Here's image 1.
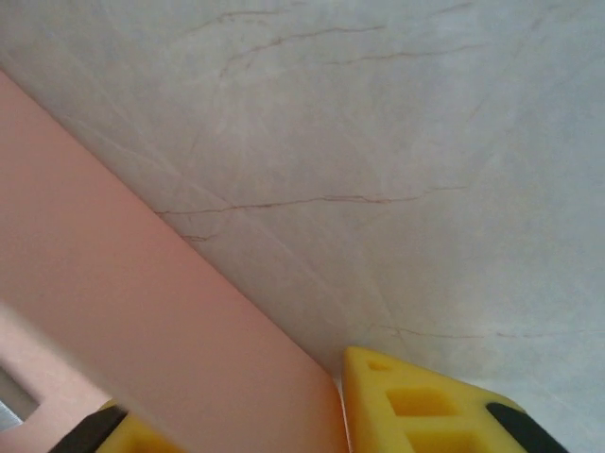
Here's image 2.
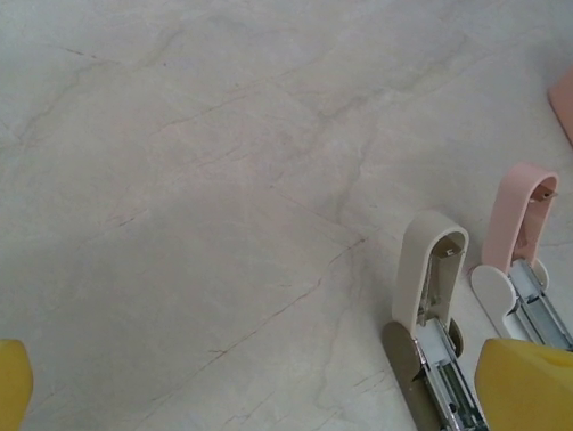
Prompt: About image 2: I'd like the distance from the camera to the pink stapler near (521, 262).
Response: 24.5 centimeters

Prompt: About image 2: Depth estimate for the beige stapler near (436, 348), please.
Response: 21.5 centimeters

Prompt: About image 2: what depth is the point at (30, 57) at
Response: 24.4 centimeters

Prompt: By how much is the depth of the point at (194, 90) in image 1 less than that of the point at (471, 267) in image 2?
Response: 19.0 centimeters

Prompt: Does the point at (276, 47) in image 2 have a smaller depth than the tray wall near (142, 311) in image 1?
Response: no

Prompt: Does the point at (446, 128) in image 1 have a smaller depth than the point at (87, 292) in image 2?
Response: yes

